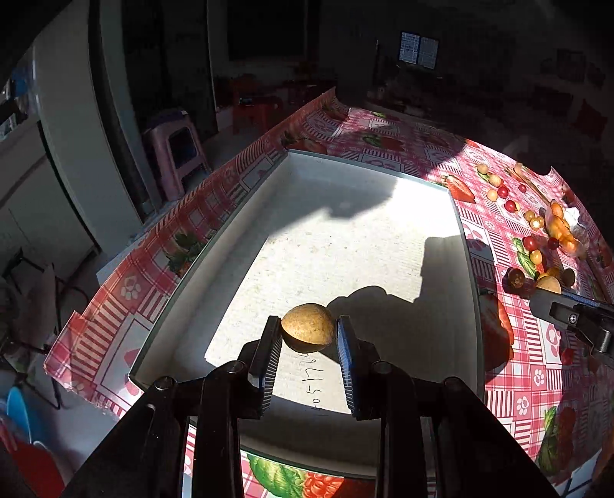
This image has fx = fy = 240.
Prompt: Turn the image a quarter turn anticlockwise: which of the pink stool at (173, 137) or the rough tan ball at (307, 327) is then nearer the right-hand edge?
Response: the rough tan ball

Prompt: Sorting items by how far they are from the camera, closest first, does the rough tan ball at (307, 327) come after the pink stool at (173, 137)?
Response: no

Prompt: Split the photo with one vertical cut so the pink stool at (173, 137) and the rough tan ball at (307, 327) land in different parts: is the rough tan ball at (307, 327) in the right or left part?
Response: right

Prompt: Suppose a sound pulse were emitted from the camera. Which would it hit sooner, the rough tan ball at (307, 327) or the pink stool at (173, 137)?
Response: the rough tan ball

Prompt: Treating the image as a 2D array with row 0 at the bottom, is the pink stool at (173, 137) in a lower-numbered row than the rough tan ball at (307, 327)?
Response: no

Prompt: To slide the rough tan ball at (307, 327) toward the pink stool at (173, 137), which way should I push it, right or left, from the camera's view?
Response: left

